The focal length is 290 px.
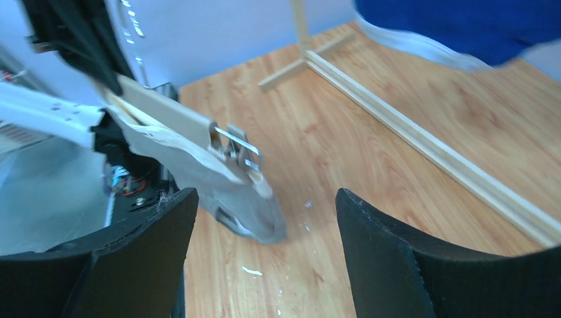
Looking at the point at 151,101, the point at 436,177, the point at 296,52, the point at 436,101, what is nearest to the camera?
the point at 151,101

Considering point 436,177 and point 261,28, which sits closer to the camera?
point 436,177

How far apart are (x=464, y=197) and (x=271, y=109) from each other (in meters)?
0.398

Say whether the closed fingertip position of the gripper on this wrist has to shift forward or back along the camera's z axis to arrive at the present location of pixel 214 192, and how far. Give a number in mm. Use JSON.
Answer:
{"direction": "forward", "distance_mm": 138}

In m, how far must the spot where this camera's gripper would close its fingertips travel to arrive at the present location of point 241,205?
0.127

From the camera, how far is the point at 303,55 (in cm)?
66.5

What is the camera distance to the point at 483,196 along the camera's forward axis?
0.390 m

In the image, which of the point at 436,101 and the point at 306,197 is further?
the point at 436,101

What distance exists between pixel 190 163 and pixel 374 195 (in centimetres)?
29.9

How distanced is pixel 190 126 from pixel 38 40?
0.199 metres

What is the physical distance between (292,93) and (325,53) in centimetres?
14.2

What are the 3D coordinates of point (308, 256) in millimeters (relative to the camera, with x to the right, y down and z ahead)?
(45, 146, 418)

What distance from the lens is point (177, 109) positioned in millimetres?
235

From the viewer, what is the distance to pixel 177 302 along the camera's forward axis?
42.9 centimetres

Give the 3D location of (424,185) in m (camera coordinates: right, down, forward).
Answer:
(0.226, 0.043, 0.437)

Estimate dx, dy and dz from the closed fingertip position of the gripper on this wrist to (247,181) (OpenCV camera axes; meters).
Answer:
(-0.020, 0.001, 0.093)

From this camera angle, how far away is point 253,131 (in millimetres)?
607

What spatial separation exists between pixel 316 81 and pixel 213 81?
0.937 ft

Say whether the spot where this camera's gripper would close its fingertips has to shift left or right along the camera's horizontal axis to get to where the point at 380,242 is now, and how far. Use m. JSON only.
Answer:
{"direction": "right", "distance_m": 0.037}

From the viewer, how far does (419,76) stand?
1.890ft

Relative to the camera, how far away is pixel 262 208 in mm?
262

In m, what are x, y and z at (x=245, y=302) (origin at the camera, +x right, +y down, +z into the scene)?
(-0.047, 0.206, 0.403)

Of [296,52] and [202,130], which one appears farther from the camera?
[296,52]

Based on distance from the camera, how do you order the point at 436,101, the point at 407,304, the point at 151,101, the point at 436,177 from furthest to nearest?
1. the point at 436,101
2. the point at 436,177
3. the point at 151,101
4. the point at 407,304

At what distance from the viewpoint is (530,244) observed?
35.4cm

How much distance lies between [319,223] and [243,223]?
0.187 metres

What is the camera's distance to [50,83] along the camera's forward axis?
730 millimetres
